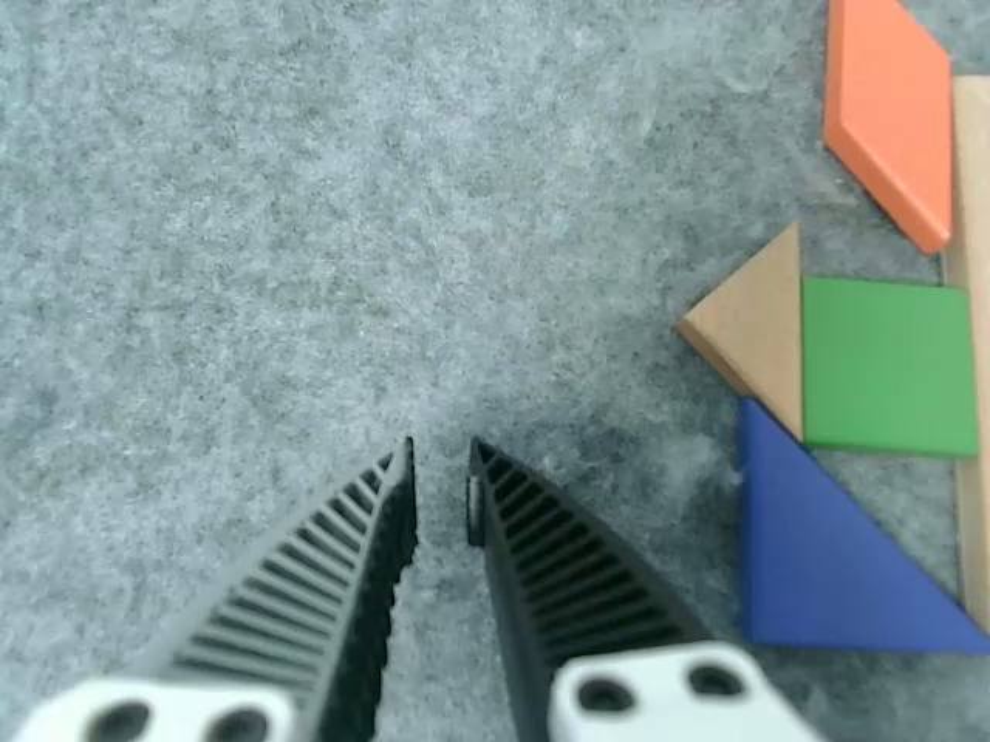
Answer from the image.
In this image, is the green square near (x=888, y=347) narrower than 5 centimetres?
yes
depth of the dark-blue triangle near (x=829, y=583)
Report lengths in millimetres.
approx. 135 millimetres
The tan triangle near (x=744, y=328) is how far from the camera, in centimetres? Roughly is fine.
approx. 15 centimetres
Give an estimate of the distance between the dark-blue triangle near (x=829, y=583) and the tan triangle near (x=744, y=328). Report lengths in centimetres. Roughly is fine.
approx. 5 centimetres
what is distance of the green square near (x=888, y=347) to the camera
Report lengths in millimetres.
approx. 144 millimetres
